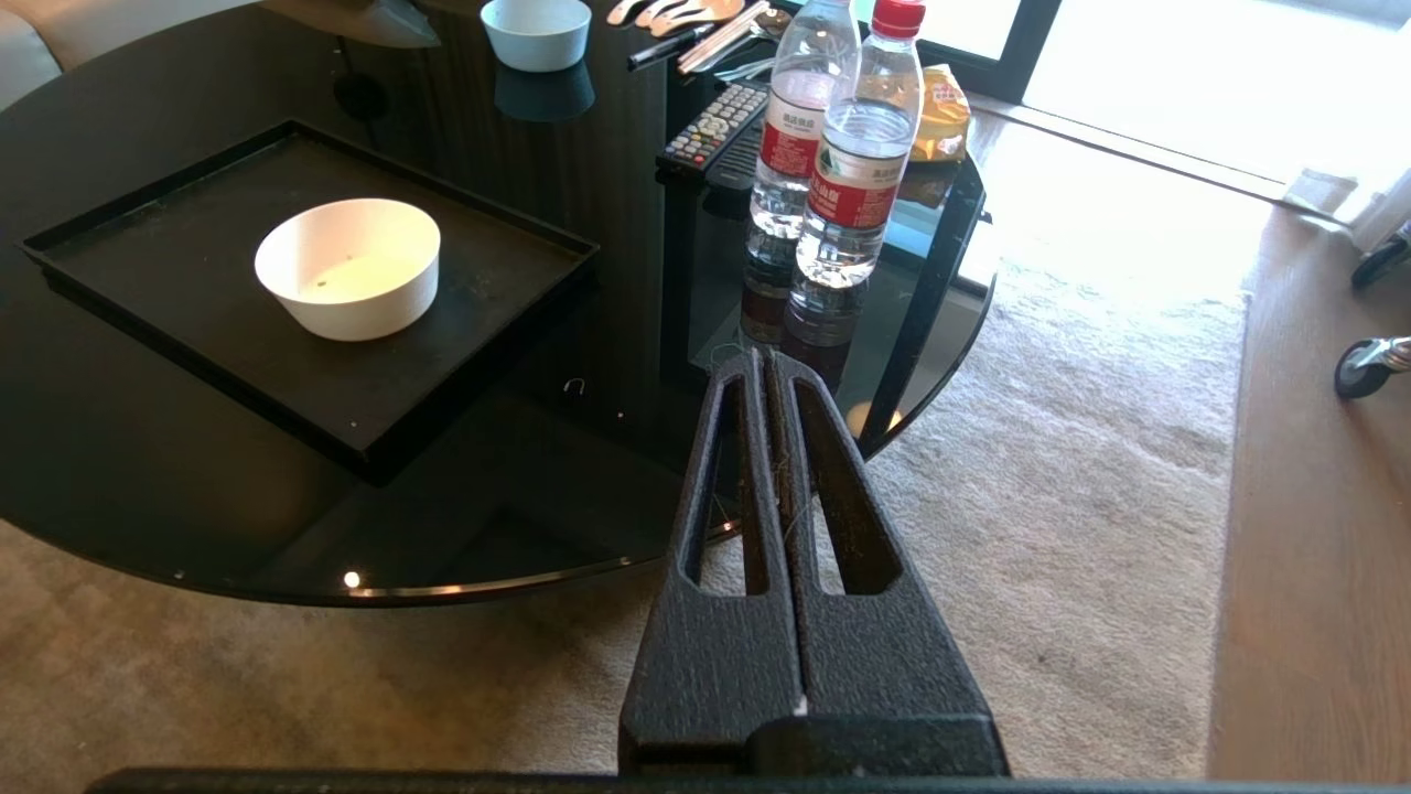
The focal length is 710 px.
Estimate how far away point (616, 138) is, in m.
0.692
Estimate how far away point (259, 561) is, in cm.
38.2
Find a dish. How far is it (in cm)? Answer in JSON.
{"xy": [348, 267], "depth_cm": 52.6}
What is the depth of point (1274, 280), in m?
1.348
